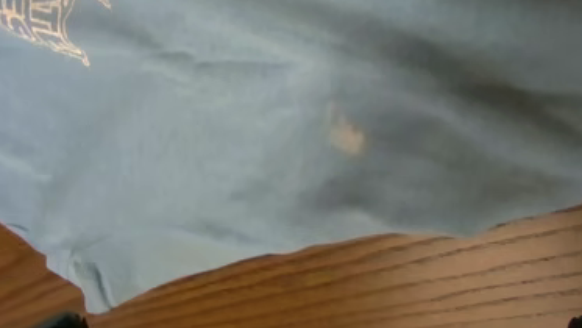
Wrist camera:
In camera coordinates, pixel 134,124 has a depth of 9.4 inches.
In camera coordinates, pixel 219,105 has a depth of 8.6 inches.
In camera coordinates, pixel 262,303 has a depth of 10.5 inches.
